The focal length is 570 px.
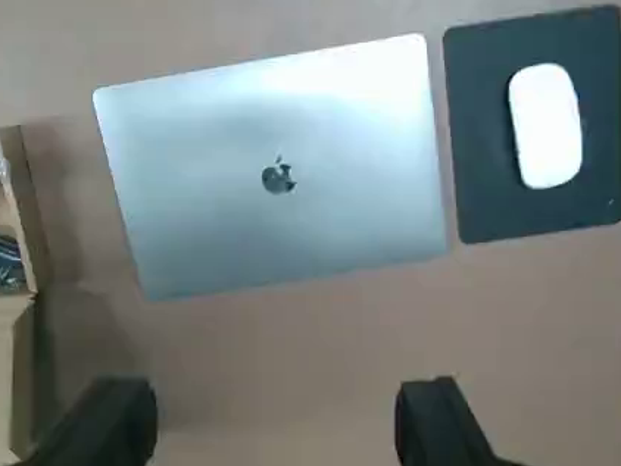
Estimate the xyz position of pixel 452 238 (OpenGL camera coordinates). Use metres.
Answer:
(0.140, -0.006, -0.562)

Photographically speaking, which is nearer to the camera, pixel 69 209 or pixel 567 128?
pixel 567 128

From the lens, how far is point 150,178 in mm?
539

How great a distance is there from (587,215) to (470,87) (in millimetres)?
175

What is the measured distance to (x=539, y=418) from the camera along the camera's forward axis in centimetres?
62.1

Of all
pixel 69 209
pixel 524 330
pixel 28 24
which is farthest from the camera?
pixel 524 330

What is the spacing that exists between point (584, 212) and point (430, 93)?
196 mm

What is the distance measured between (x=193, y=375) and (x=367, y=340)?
0.186 meters

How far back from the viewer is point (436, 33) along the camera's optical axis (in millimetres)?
506

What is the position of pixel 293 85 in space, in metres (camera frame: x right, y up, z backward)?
(-0.015, 0.134, -0.514)

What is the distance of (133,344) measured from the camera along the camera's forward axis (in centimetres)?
59.3

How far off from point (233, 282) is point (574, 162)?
0.345 metres

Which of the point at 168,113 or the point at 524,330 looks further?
the point at 524,330

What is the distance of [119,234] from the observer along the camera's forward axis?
559mm

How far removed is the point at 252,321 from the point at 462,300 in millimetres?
215

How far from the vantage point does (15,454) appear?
1.654ft

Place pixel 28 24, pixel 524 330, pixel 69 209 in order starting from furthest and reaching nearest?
1. pixel 524 330
2. pixel 69 209
3. pixel 28 24

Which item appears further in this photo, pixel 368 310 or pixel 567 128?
pixel 368 310

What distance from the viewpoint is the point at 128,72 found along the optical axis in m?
0.515

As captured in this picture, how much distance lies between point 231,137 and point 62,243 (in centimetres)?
20.1

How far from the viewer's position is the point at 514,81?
0.505 meters

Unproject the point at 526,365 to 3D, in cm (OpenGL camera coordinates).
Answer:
(22.8, -14.0, -60.2)

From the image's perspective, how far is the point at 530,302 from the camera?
582 millimetres
